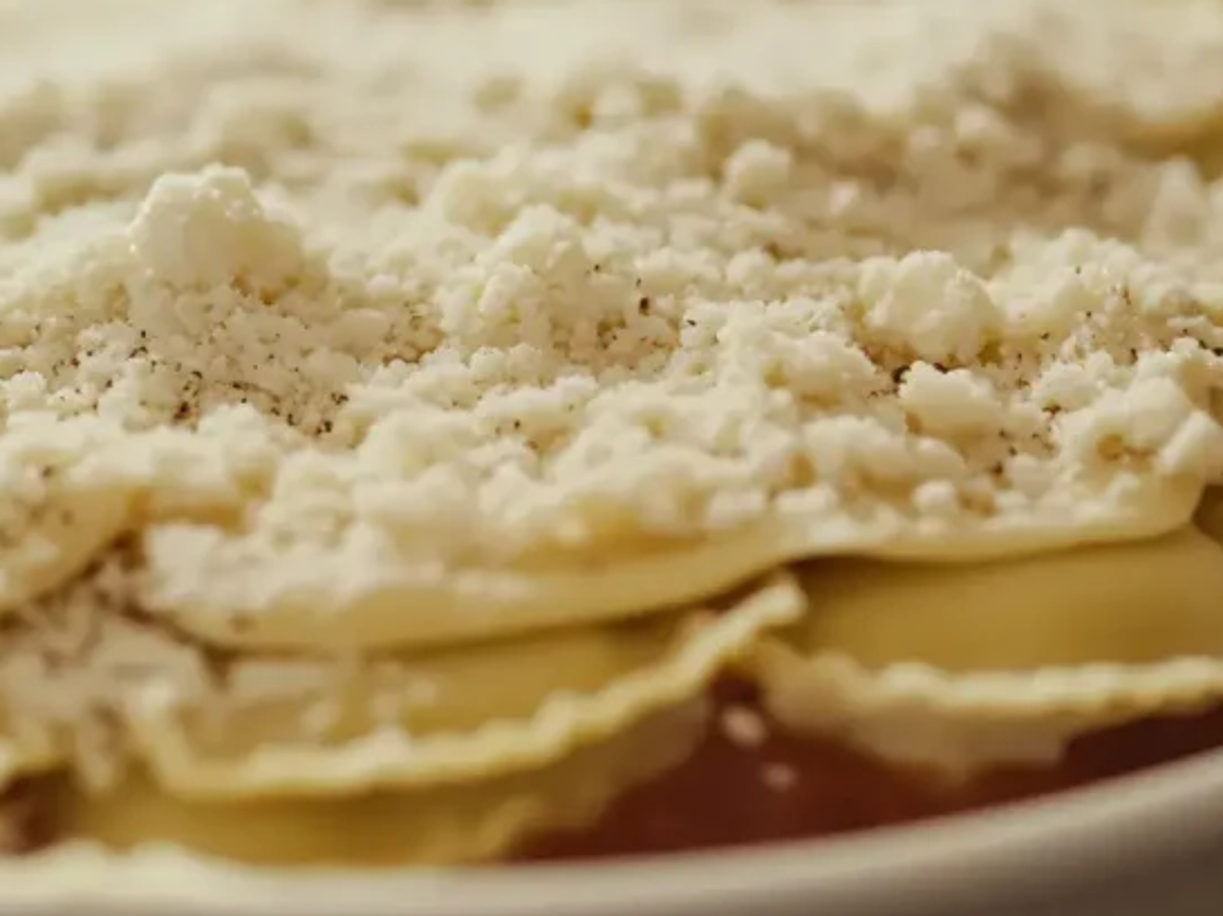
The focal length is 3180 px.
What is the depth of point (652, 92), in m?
0.374
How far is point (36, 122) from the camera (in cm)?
39.1
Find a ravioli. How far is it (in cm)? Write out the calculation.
Position in the image: (440, 706)
Edge pixels: (146, 760), (798, 614)
Span in pixels = sqrt((798 - 146)^2 + (760 - 614)^2) = 668 px
Real span: about 6.0 cm
Depth = focal length * real span / span in pixels = 3180 * 6.0 / 668 = 28.6 cm
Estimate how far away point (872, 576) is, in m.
0.304
